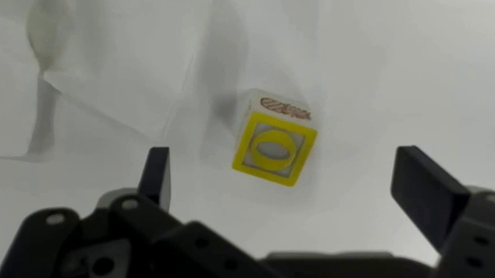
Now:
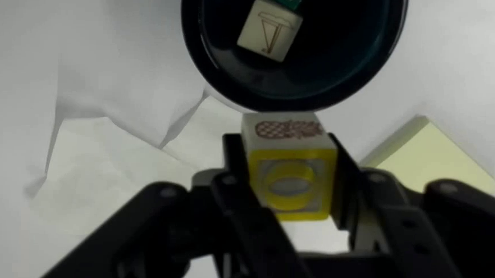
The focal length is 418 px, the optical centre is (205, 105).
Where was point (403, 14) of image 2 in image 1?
out of view
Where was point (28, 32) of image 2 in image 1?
out of view
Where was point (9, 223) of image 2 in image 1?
out of view
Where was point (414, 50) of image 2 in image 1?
out of view
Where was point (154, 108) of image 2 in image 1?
out of view
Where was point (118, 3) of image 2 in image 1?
out of view
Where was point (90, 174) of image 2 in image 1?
out of view
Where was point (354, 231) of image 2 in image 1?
on the gripper
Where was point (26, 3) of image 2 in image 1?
out of view
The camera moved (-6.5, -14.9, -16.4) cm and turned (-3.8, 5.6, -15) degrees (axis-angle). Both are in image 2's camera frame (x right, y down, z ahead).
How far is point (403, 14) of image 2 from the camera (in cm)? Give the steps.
Same point in image 1: out of view, so can't triangulate
Depth by eye ~ 19.1 cm
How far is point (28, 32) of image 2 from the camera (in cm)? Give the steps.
Same point in image 1: out of view, so can't triangulate
Depth by eye ~ 31.0 cm
